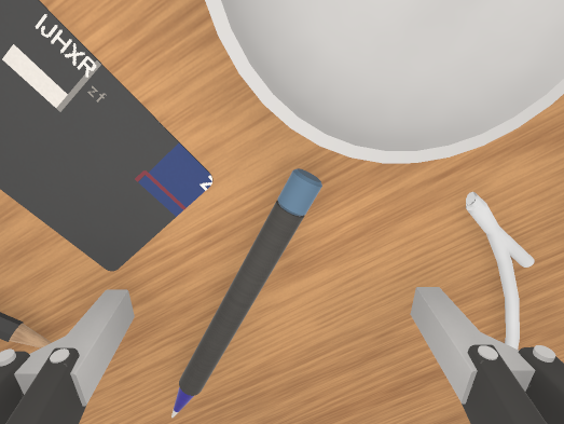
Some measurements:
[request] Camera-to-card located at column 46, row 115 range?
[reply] 9.6 cm
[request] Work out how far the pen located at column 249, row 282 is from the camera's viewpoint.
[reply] 11.3 cm
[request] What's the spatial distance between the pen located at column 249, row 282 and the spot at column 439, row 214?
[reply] 7.1 cm
